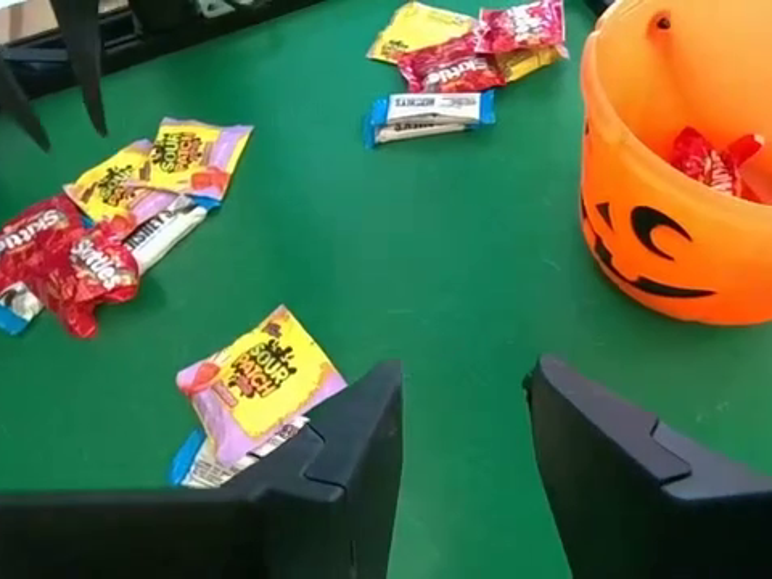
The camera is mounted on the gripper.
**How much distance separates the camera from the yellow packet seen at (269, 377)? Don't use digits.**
thirteen inches

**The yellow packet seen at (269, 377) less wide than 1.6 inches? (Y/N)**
N

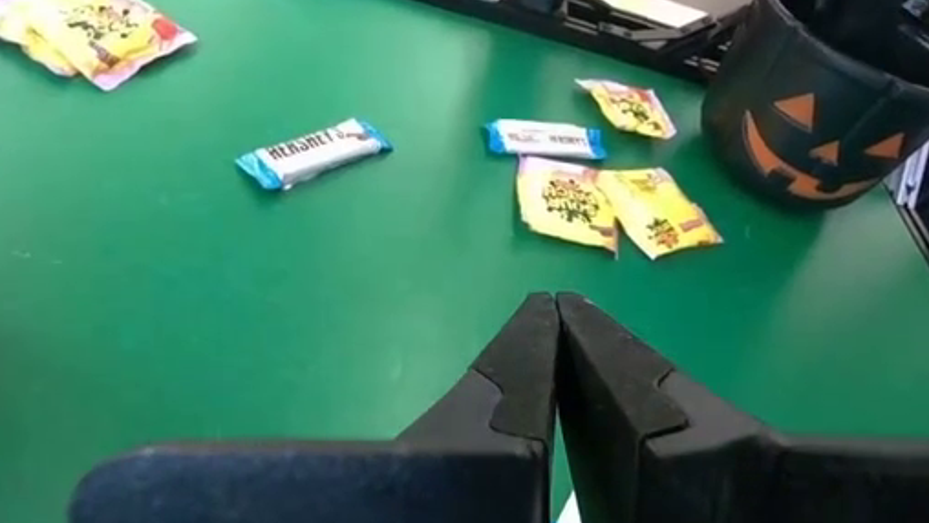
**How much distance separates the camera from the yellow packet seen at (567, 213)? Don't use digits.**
fifteen inches

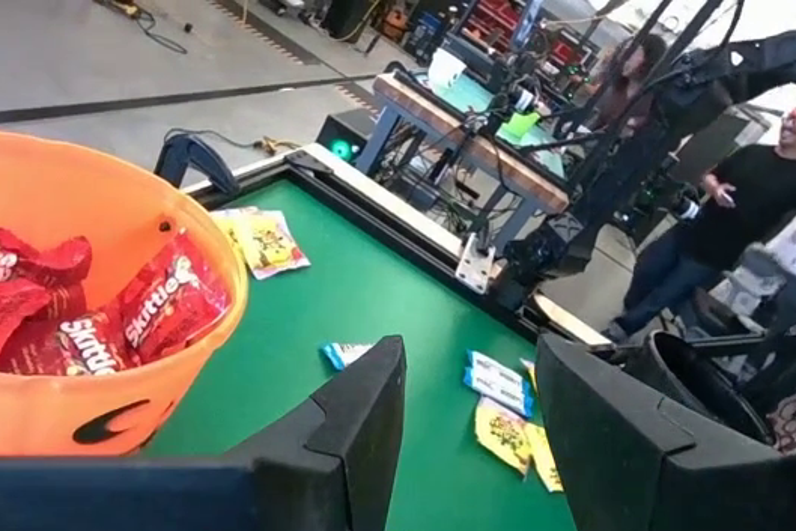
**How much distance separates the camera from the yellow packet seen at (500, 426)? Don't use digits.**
twenty inches

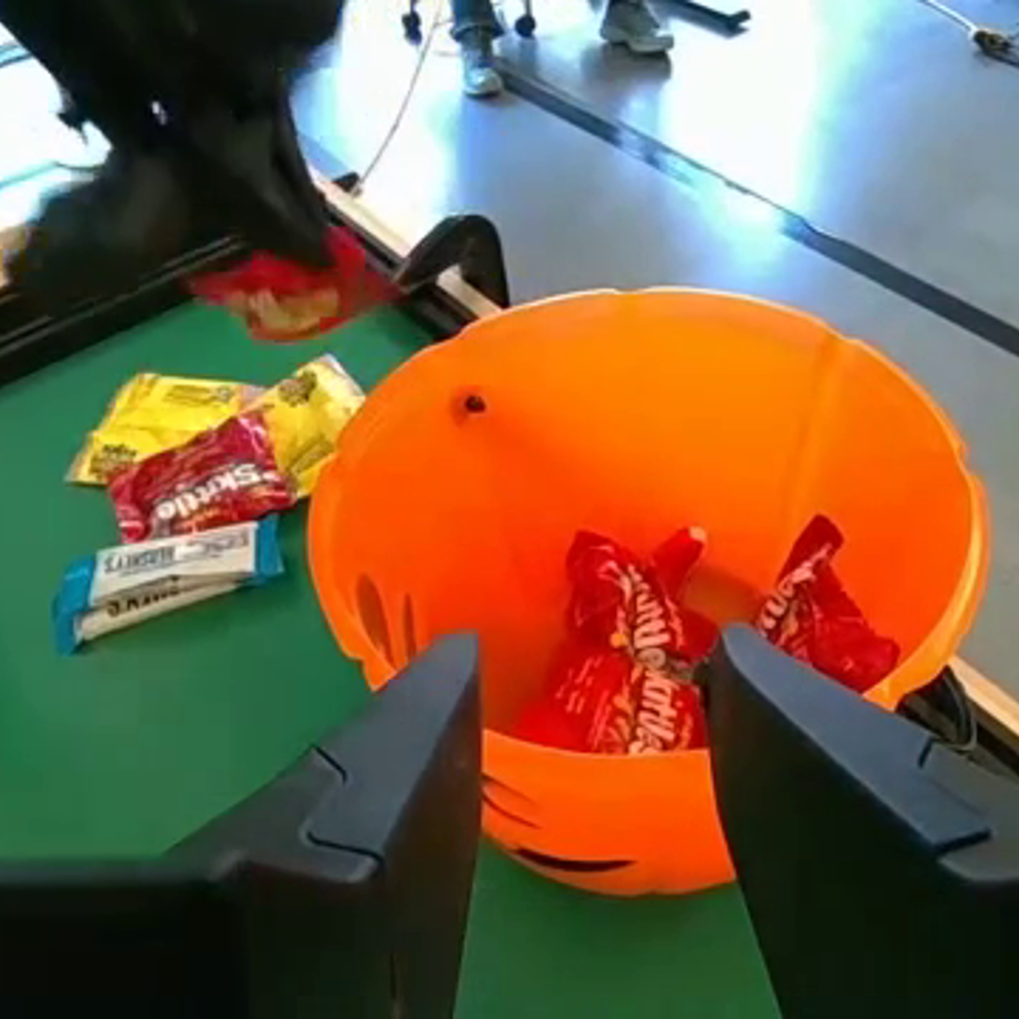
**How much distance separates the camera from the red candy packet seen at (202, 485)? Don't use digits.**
seventeen inches

